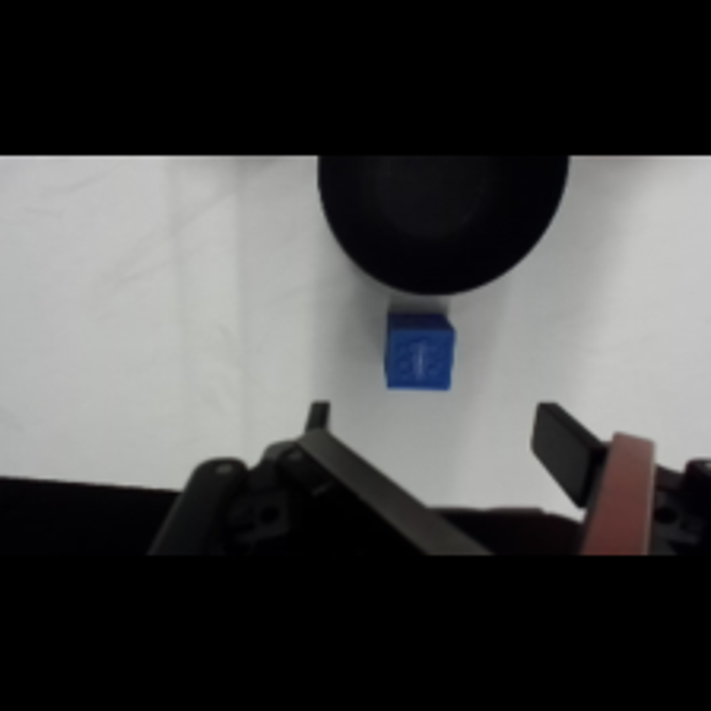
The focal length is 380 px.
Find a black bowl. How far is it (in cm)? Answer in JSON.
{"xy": [442, 220], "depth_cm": 33.3}
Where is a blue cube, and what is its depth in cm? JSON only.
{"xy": [423, 347], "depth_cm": 32.5}
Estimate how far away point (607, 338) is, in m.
0.366
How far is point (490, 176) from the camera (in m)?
0.318
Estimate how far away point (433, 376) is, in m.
0.336
